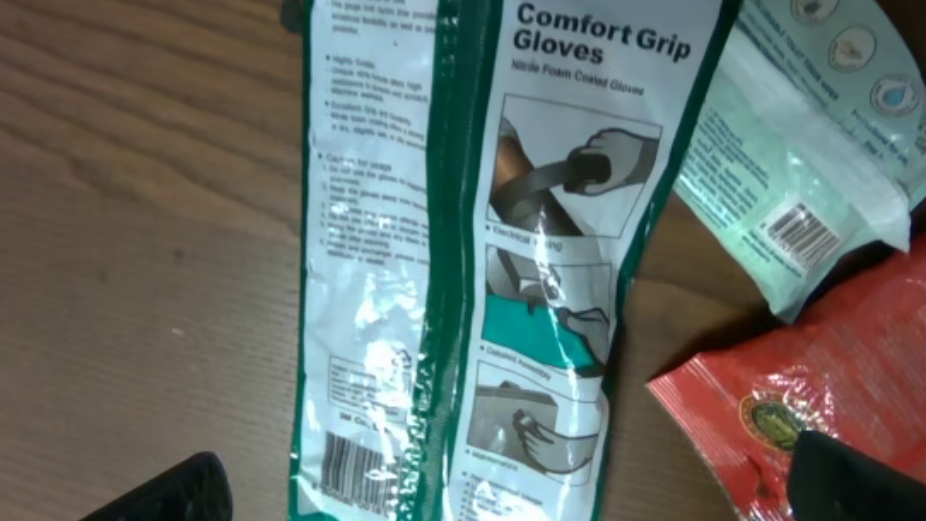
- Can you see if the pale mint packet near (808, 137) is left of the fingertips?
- no
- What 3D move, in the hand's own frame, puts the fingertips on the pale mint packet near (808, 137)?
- 96 millimeters to the right / 43 millimeters up / 103 millimeters forward
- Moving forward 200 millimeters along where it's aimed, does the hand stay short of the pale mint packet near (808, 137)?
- no
